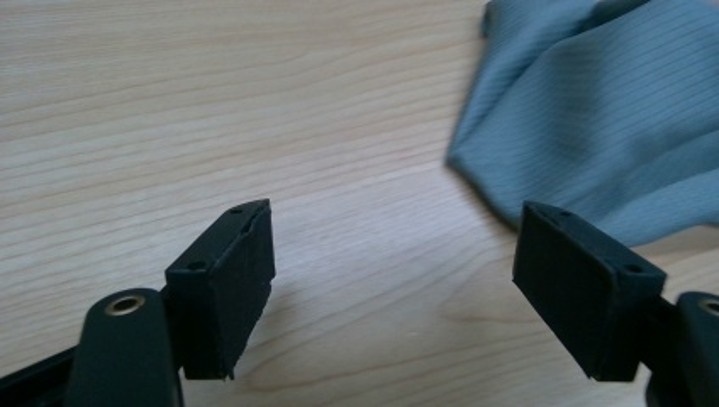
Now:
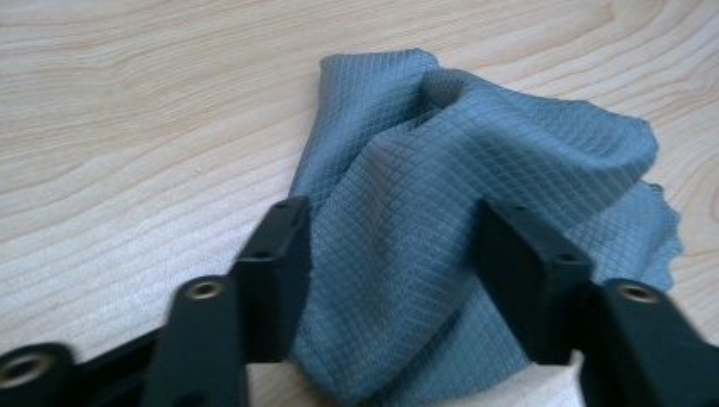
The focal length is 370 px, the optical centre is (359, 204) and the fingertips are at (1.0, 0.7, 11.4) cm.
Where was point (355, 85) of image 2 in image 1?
[529, 11]
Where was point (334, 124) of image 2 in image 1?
[510, 41]
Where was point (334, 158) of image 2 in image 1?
[510, 64]
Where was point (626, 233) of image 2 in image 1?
out of view
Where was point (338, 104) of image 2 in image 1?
[512, 27]
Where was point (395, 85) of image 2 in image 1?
[571, 7]
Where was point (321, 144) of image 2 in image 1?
[498, 54]
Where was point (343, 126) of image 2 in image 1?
[519, 41]
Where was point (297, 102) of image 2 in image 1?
[462, 35]
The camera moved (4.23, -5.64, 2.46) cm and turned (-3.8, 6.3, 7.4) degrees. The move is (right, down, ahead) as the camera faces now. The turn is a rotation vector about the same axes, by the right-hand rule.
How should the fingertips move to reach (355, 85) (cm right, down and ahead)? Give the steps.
Match in image 1: (529, 11)
Lens distortion: small
Without the rotation = (529, 11) rotated by (3.8, -6.3, -7.4) degrees = (460, -31)
Parallax in y = -31 - 85 = -116 px
Pixels from centre = -31 - 204 = -235 px
Depth = (focal length * move down - pixels from centre * move ahead) / parallax = (370 * (-5.64) - (-235) * 2.46) / (-116) = (-2086.8 - (-578.1)) / (-116) = -1508.7 / (-116) = 13.0 cm
Right of the camera = (x - centre x) * depth / focal length = (355 - 359) * 13.0 / 370 = -0.1 cm
Down from the camera = (y - centre y) * depth / focal length = (85 - 204) * 13.0 / 370 = -4.2 cm
From the fingertips = (right, down, depth) - fingertips = (-0.1, -4.2, 13.0) - (1.0, 0.7, 11.4) = (-1.1, -4.9, 1.6) cm
Between the fingers? no
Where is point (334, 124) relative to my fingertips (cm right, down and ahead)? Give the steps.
Match in image 1: (510, 41)
Lens distortion: small
Without the rotation = (510, 41) rotated by (3.8, -6.3, -7.4) degrees = (445, 1)
Parallax in y = 1 - 124 = -123 px
Pixels from centre = 1 - 204 = -203 px
Depth = (focal length * move down - pixels from centre * move ahead) / parallax = (370 * (-5.64) - (-203) * 2.46) / (-123) = (-2086.8 - (-499.38)) / (-123) = -1587.42 / (-123) = 12.9 cm
Right of the camera = (x - centre x) * depth / focal length = (334 - 359) * 12.9 / 370 = -0.9 cm
Down from the camera = (y - centre y) * depth / focal length = (124 - 204) * 12.9 / 370 = -2.8 cm
From the fingertips = (right, down, depth) - fingertips = (-0.9, -2.8, 12.9) - (1.0, 0.7, 11.4) = (-1.9, -3.5, 1.5) cm
Between the fingers? no
